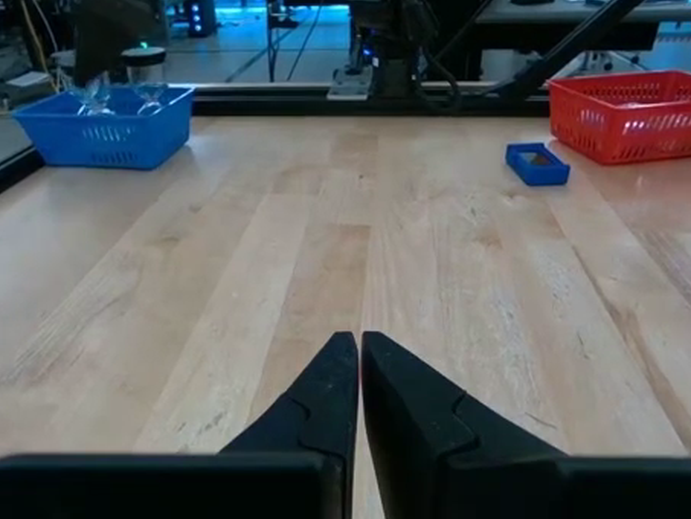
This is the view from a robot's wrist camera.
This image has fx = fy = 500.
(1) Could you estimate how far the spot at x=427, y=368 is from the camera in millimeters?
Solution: about 86 mm
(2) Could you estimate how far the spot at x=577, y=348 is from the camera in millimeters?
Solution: about 265 mm
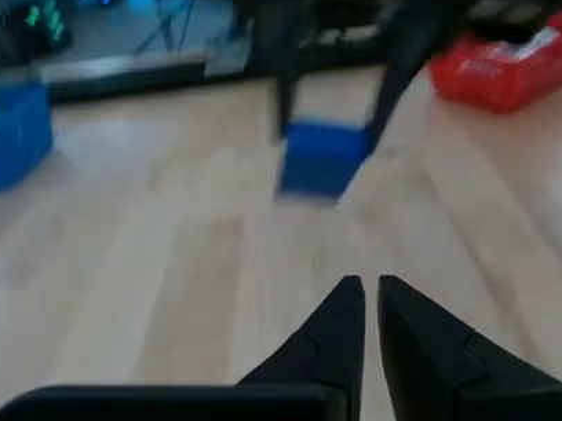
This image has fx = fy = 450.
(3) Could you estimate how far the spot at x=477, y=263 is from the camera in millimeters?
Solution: about 247 mm
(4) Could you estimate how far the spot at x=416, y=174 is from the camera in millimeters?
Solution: about 333 mm
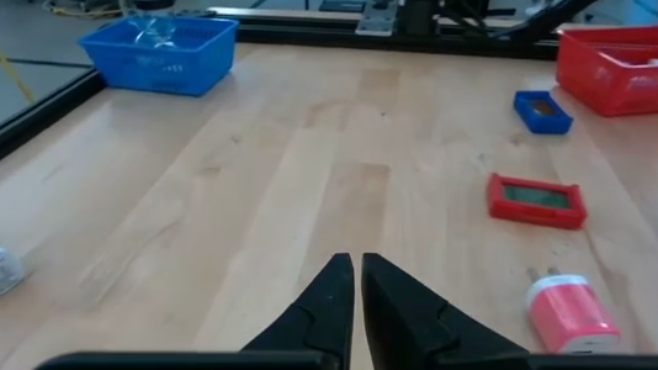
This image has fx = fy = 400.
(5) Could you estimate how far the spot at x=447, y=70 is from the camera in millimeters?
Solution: about 511 mm
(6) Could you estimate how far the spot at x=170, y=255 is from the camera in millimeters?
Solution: about 263 mm
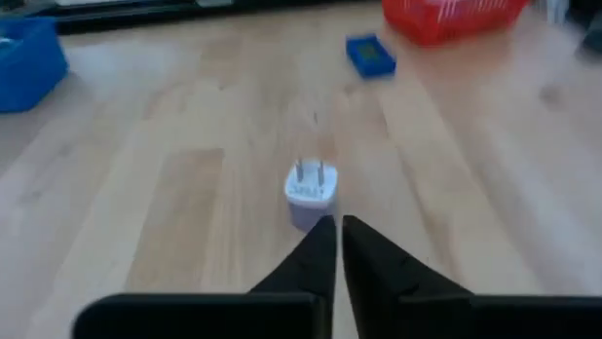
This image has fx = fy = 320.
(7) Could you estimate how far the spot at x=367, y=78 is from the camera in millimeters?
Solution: about 316 mm
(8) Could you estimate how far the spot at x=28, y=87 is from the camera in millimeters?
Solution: about 332 mm
